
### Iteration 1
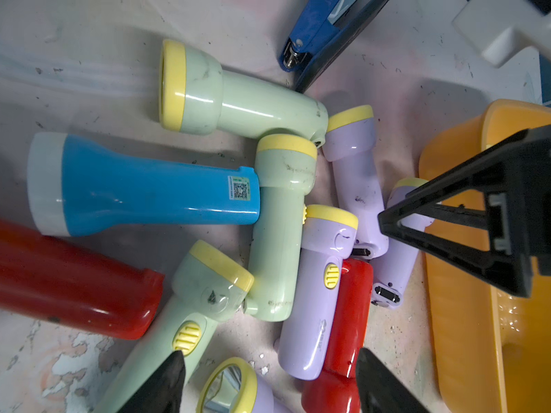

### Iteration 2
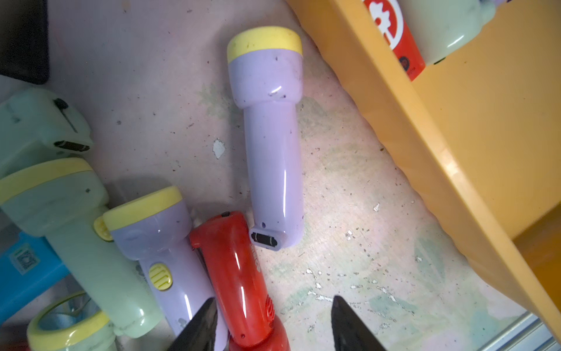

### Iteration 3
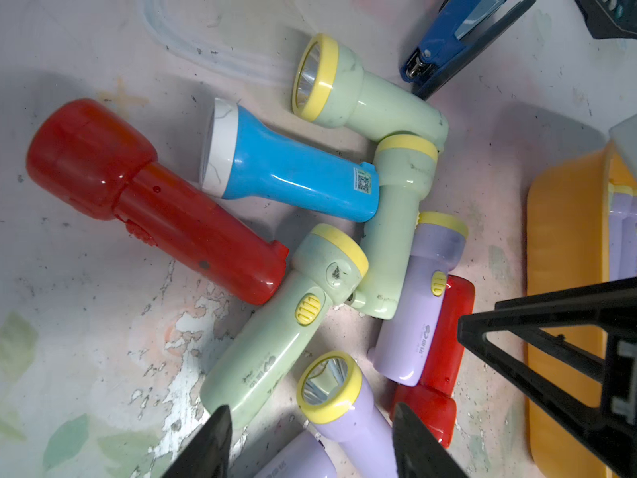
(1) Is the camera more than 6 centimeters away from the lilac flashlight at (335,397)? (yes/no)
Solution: yes
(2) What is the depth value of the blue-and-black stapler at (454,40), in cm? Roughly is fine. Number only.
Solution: 23
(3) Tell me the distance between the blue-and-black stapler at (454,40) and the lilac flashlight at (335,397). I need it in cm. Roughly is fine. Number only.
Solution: 27
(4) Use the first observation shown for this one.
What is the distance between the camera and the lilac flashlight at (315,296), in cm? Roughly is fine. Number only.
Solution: 17
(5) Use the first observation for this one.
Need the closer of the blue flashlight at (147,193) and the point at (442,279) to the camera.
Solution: blue flashlight at (147,193)
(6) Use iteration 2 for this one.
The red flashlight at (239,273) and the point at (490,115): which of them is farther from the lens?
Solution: point at (490,115)
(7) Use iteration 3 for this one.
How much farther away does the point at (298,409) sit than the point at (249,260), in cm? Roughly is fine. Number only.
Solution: 4
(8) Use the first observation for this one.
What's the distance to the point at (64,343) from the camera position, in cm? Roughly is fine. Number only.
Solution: 13
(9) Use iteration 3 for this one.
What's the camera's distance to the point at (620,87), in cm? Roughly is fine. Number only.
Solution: 42
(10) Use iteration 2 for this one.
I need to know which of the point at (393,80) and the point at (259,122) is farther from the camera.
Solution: point at (259,122)
